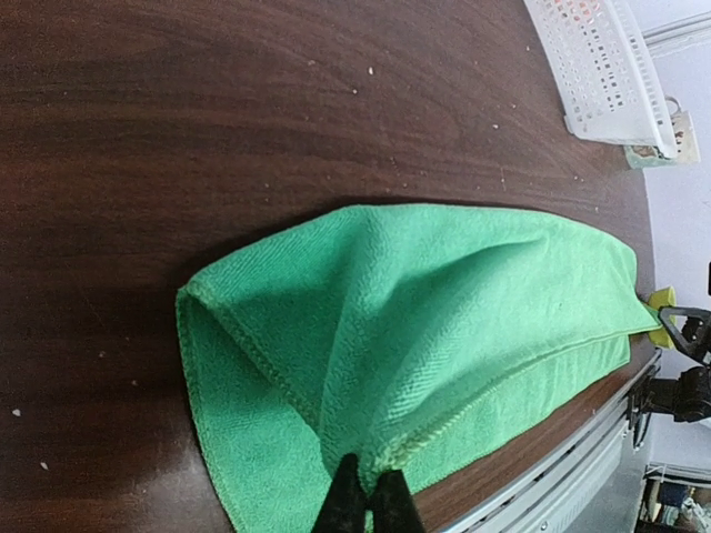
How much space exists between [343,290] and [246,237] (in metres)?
0.046

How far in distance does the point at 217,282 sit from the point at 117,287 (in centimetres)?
3.9

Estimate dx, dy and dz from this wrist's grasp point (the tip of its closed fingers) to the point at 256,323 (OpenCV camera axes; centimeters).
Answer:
(-4.1, -3.6, 4.0)

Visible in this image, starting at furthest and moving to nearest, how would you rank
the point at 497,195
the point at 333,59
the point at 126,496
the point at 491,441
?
the point at 497,195, the point at 491,441, the point at 333,59, the point at 126,496

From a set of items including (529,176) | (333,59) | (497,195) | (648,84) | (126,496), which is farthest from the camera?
(648,84)

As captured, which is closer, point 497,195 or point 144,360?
point 144,360

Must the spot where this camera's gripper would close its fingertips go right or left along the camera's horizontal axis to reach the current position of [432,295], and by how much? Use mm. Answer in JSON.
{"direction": "right", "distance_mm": 30}

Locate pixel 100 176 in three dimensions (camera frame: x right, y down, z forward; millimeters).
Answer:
(-100, -38, 113)

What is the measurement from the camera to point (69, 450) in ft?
0.324

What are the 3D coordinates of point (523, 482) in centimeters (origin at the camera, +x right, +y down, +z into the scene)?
(13.7, 17.7, 27.0)

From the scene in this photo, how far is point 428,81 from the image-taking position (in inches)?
8.70

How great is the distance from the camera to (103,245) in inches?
4.49

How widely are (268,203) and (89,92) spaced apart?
0.092 meters

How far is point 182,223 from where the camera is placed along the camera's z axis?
0.435 feet

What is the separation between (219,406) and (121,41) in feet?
0.526

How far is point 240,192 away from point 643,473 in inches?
37.24

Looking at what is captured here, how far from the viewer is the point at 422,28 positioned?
0.734 ft

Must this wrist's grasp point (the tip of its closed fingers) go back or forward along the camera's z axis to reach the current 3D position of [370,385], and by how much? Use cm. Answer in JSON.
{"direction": "forward", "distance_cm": 2.1}

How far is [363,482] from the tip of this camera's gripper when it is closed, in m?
0.014

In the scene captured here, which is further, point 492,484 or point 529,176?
point 529,176

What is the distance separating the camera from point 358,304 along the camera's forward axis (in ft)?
0.472

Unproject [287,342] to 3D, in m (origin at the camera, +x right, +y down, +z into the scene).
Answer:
(-0.029, 0.024, 0.135)

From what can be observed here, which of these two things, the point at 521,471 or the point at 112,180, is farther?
the point at 521,471

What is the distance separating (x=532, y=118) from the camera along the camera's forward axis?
30.7 cm

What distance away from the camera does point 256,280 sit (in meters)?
0.138

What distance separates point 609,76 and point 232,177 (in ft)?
1.192

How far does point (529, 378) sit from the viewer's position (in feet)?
0.867
